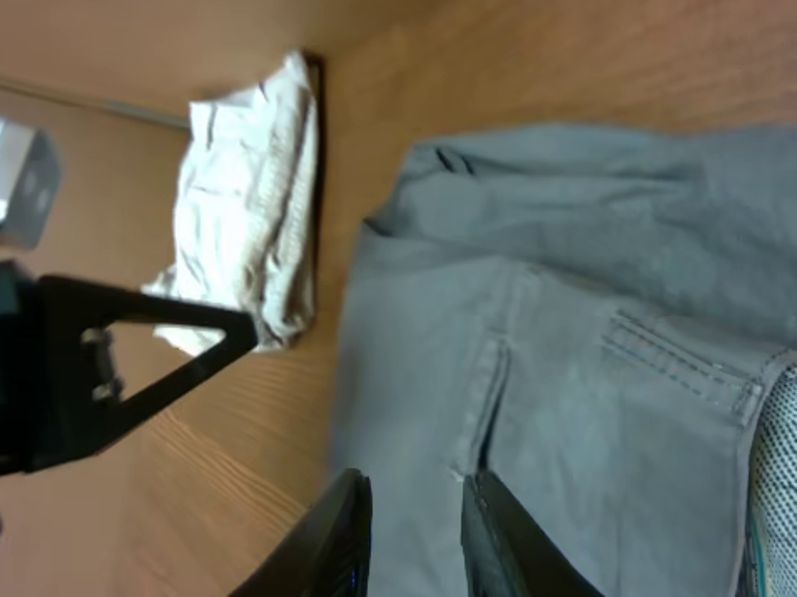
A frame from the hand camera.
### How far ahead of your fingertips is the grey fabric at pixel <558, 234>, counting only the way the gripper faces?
16.4 cm

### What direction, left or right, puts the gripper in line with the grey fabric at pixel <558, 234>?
Right

